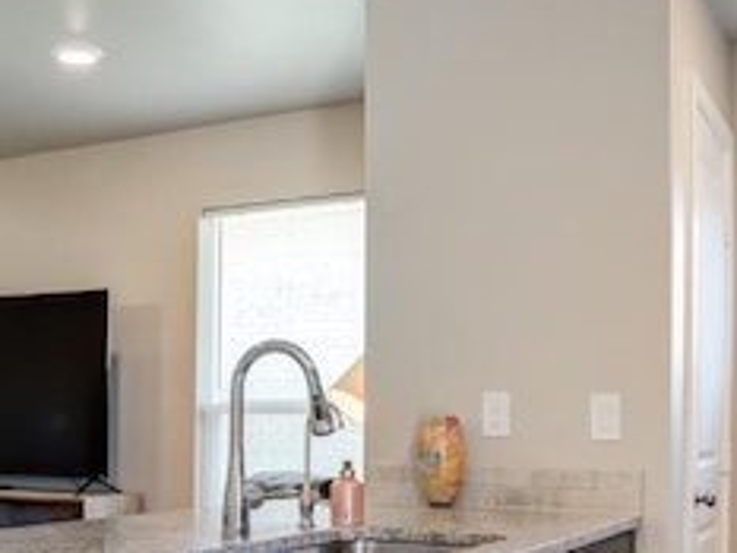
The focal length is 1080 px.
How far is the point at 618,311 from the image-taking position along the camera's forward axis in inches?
117

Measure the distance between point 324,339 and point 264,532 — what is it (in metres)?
2.33

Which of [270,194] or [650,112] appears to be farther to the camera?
[270,194]

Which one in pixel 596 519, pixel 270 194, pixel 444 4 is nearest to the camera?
pixel 596 519

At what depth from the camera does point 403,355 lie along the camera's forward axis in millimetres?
3265

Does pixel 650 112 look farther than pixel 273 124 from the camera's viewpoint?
No

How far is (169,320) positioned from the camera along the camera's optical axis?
5.07 meters

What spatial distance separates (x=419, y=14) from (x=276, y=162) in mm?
1610

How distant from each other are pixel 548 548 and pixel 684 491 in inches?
35.1

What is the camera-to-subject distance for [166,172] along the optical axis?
5155 millimetres

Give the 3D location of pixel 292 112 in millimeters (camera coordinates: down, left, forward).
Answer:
(-699, 339, 4845)

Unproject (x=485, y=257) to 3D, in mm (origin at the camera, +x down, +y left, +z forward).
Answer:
(-45, -333, 3178)

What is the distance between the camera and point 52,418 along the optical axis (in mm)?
5029

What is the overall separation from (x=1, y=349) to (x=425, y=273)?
281 cm

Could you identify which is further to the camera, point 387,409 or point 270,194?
point 270,194

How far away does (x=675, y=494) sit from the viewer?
9.50 feet

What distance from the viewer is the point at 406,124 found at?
333 cm

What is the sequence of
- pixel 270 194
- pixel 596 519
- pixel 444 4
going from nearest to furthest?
pixel 596 519 → pixel 444 4 → pixel 270 194

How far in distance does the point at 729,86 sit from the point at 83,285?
307cm

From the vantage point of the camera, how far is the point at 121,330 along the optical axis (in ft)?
17.0

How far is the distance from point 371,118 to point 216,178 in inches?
69.6

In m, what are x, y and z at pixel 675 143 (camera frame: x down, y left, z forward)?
(-0.34, -0.81, 3.00)

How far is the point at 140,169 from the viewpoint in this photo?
5.23 metres
